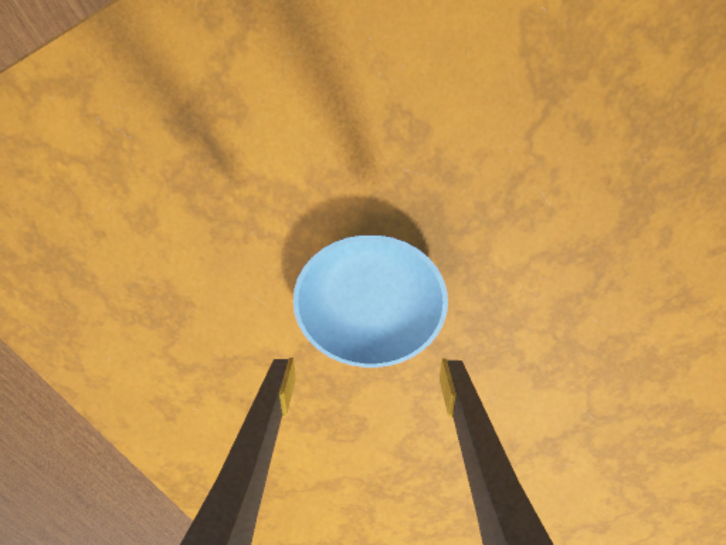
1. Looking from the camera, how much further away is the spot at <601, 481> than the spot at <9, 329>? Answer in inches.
About 2.3 inches.
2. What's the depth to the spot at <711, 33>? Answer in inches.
About 6.6 inches.
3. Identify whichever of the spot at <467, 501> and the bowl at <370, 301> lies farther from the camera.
The spot at <467, 501>.
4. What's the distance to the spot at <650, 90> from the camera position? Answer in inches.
About 7.1 inches.
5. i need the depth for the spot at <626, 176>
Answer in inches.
About 7.8 inches.
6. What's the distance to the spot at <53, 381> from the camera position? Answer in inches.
About 11.0 inches.
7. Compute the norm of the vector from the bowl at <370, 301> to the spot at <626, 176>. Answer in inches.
About 6.4 inches.
